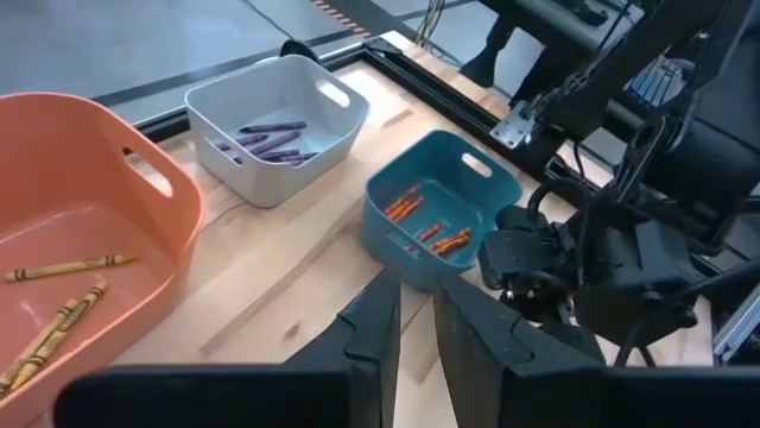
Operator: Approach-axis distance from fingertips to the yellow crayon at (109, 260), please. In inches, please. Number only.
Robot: 8.3
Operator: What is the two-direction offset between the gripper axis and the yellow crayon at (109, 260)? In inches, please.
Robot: left by 10.1, down by 3.9
